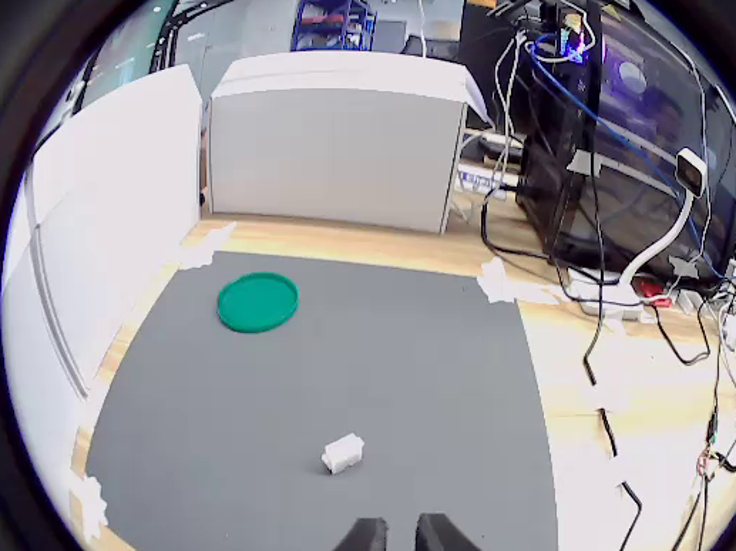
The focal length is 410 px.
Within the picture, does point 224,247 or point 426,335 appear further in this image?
point 224,247

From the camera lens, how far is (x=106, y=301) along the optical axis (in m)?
0.31

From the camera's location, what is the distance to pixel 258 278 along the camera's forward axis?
16.38 inches

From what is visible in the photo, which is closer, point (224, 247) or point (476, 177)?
point (224, 247)

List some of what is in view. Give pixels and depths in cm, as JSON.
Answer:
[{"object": "terminal", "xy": [343, 453], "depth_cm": 23.9}, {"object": "lid", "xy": [258, 301], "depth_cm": 38.8}]

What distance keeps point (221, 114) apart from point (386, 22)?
4371 millimetres

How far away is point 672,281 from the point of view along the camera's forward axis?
47.1cm

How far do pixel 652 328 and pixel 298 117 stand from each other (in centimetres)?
52.7

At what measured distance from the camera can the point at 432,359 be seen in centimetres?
34.3

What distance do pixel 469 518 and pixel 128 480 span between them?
265mm

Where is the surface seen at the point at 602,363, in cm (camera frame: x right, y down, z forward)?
(23.9, 8.7, 34.2)

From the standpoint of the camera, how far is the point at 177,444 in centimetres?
24.5

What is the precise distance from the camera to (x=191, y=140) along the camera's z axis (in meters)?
0.45

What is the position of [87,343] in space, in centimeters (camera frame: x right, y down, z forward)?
(-28.2, 5.6, 27.0)

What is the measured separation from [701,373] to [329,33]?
4118 mm

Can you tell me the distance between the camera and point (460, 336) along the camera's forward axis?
0.37 m

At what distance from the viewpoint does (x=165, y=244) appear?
0.44 m
